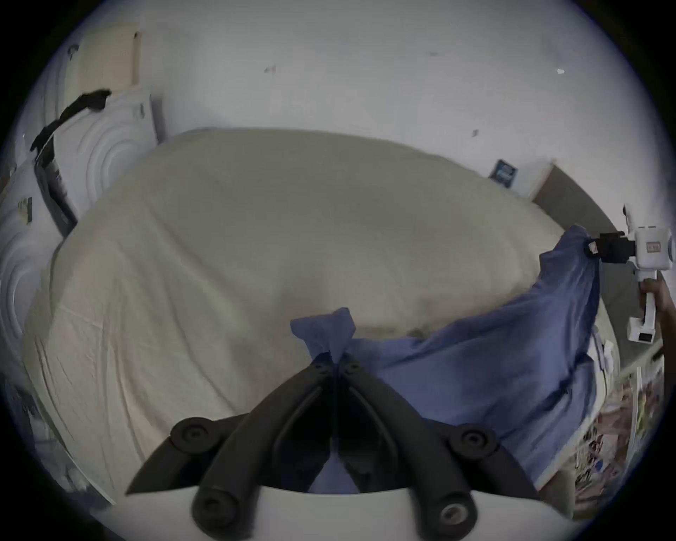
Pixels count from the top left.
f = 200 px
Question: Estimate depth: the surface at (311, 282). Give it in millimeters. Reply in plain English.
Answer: Measured from the camera, the surface at (311, 282) is 231 mm away.

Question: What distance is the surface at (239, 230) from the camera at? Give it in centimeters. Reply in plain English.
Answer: Looking through the camera, the surface at (239, 230) is about 26.4 cm away.

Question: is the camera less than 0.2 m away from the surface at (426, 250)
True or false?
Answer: False

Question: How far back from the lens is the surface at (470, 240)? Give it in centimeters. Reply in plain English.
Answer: In this image, the depth of the surface at (470, 240) is roughly 34.8 cm.

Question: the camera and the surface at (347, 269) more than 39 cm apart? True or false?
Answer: False

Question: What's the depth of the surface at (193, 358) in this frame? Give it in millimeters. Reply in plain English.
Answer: The distance between the lens and the surface at (193, 358) is 154 mm.

